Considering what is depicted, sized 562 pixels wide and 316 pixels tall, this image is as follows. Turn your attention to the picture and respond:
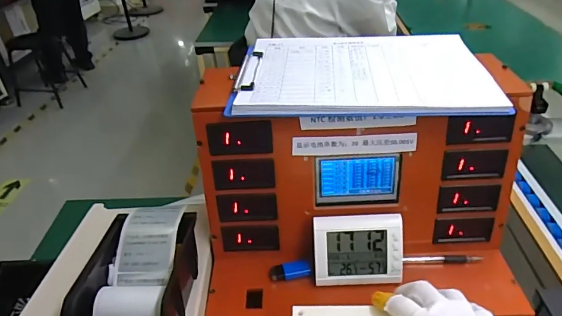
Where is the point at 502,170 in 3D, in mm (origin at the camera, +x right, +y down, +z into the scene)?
(278, 15, 505)

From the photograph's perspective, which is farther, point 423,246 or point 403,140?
point 423,246

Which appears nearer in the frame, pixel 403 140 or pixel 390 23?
pixel 403 140

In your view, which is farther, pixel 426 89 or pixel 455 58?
pixel 455 58

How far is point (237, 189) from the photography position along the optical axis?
0.53 m

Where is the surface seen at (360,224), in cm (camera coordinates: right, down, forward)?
(10.1, 8.5, 50.9)

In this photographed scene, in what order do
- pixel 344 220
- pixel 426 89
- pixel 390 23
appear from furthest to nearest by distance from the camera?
pixel 390 23
pixel 344 220
pixel 426 89

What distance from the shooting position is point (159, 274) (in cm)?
47.2

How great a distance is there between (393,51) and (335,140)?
170mm

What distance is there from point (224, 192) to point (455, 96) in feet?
0.99

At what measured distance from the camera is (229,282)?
1.778 ft

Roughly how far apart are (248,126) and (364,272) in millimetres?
238

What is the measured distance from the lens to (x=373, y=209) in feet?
1.77

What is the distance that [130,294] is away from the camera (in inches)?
17.56

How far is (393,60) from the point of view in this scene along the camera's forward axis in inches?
21.00

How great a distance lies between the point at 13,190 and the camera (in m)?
2.20

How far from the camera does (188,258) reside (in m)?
0.50

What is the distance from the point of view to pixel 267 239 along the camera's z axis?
56.1 centimetres

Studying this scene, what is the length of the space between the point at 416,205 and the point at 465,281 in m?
0.12

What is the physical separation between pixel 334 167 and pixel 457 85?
6.84 inches

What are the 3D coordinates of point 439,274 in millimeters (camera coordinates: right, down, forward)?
(213, 157, 539)

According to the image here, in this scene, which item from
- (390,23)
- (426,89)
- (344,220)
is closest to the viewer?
(426,89)
